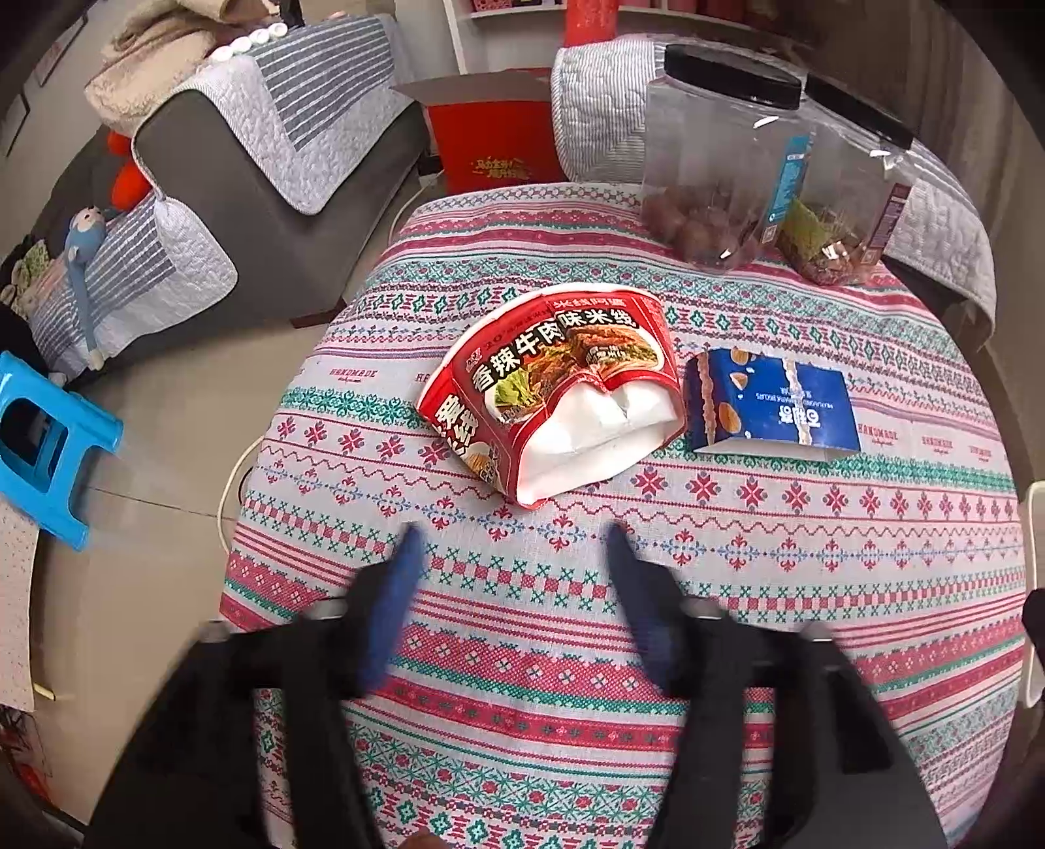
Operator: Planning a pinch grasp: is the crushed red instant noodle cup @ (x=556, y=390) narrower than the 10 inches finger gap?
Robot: yep
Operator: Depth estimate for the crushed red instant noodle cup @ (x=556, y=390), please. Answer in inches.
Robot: The crushed red instant noodle cup @ (x=556, y=390) appears at a camera distance of 6.4 inches.
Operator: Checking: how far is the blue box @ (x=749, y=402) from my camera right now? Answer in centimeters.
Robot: Seen from the camera, the blue box @ (x=749, y=402) lies at a depth of 18.3 centimeters.
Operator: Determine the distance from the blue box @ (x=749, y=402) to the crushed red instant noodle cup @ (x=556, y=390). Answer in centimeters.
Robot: The real-world distance between the blue box @ (x=749, y=402) and the crushed red instant noodle cup @ (x=556, y=390) is approximately 10.6 centimeters.
